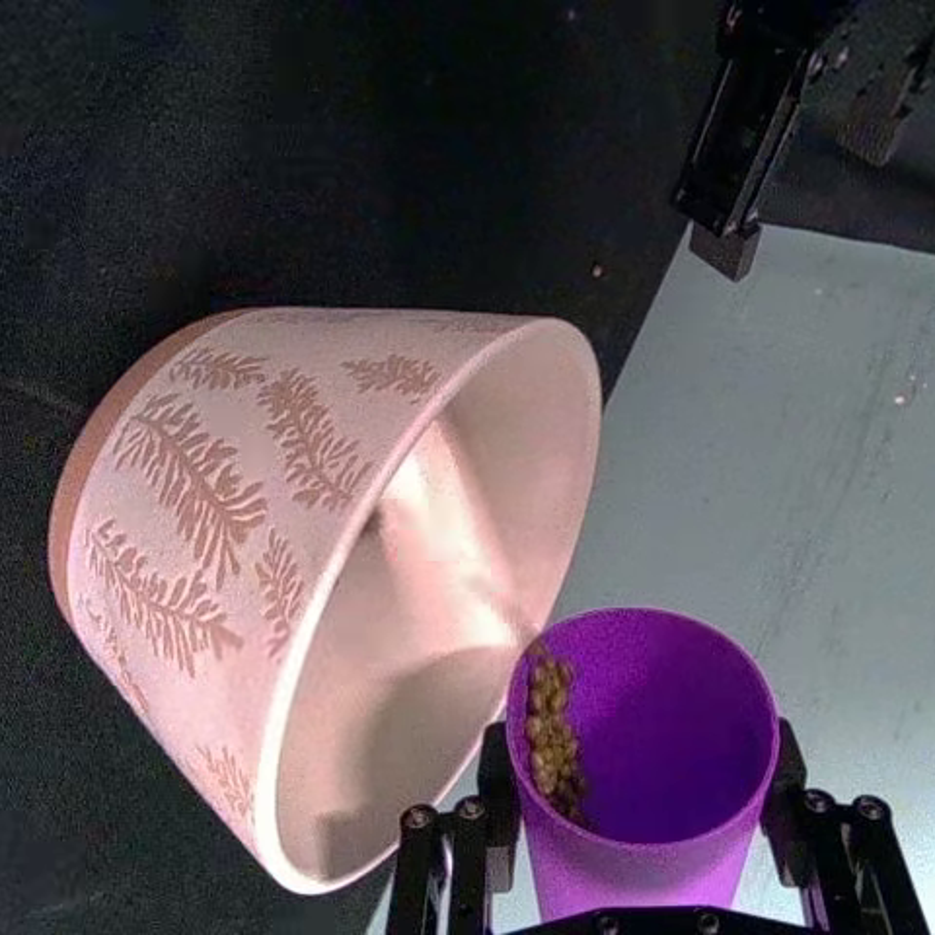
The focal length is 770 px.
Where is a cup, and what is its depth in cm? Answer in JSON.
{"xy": [318, 511], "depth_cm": 12.2}
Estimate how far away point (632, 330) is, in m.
0.481
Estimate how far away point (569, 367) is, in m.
0.192
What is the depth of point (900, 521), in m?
0.722
